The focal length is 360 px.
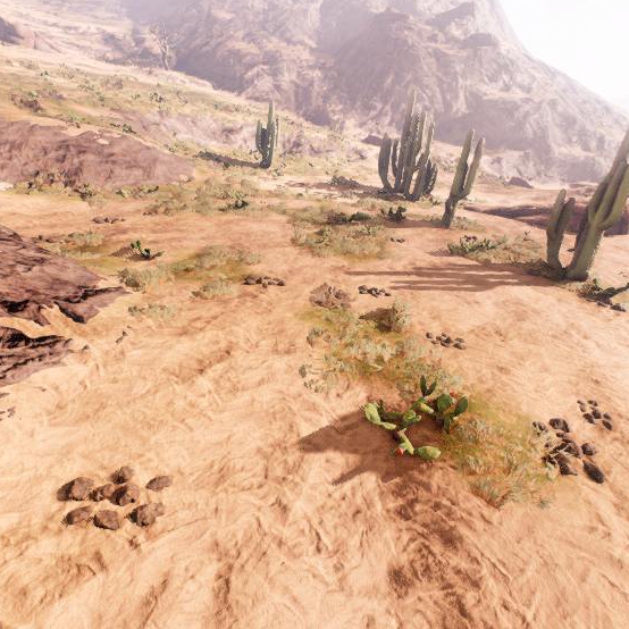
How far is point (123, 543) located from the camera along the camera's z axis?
2.83m

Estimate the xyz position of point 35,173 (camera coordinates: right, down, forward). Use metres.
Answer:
(-9.84, -5.02, 12.92)

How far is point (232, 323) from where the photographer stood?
238 inches

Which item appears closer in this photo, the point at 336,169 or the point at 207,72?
the point at 336,169

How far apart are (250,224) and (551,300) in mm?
8962

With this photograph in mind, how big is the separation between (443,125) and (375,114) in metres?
9.05

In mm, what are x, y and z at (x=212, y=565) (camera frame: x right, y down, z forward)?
(-744, 1847, 2756)

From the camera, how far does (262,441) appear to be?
3.86m

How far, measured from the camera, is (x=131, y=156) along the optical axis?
15.5 metres

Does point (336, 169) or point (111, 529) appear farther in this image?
point (336, 169)

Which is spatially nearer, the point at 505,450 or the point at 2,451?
the point at 2,451

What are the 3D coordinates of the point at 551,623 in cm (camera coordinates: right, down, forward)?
(167, 218, 260)

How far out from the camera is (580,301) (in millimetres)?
8452

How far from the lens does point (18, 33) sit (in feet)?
139

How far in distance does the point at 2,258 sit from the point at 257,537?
16.0ft

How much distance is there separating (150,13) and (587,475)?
95466mm

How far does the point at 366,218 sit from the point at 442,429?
11.2 m

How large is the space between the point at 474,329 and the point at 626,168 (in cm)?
583

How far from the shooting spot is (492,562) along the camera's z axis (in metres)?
2.92

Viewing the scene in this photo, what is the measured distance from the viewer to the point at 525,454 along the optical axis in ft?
13.0

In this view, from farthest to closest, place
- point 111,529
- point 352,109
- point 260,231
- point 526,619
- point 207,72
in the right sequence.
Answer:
point 207,72 → point 352,109 → point 260,231 → point 111,529 → point 526,619

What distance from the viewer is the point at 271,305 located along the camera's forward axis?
673cm

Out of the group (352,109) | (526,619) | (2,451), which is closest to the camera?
(526,619)
